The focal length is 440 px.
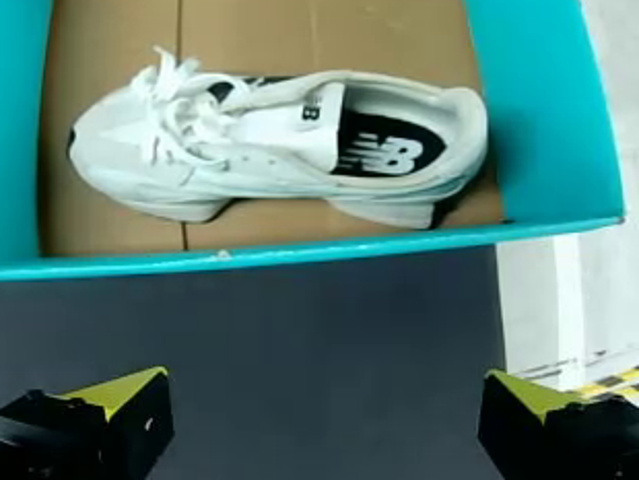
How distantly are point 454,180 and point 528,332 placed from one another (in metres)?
1.050

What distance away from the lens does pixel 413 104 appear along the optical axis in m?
0.262

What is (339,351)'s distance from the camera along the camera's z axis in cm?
33.2

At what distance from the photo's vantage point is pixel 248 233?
0.329 m

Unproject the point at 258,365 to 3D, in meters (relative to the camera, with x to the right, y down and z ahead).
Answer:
(-0.048, 0.099, 0.332)

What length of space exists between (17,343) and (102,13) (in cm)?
31.7

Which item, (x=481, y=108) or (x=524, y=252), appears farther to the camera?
(x=524, y=252)

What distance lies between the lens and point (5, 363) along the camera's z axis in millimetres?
328

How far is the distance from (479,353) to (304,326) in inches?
5.71

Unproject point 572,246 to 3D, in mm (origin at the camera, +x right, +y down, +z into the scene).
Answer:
(731, 23, 1117)

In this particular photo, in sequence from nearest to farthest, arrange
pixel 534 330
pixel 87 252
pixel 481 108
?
pixel 481 108
pixel 87 252
pixel 534 330

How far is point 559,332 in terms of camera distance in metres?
1.110

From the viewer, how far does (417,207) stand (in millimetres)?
299

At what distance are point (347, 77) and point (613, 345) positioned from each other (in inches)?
52.00

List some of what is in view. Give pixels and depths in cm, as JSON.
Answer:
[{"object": "white shoe", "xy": [275, 141], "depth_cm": 23.2}]

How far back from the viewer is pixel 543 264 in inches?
43.87

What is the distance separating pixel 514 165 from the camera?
0.977 ft
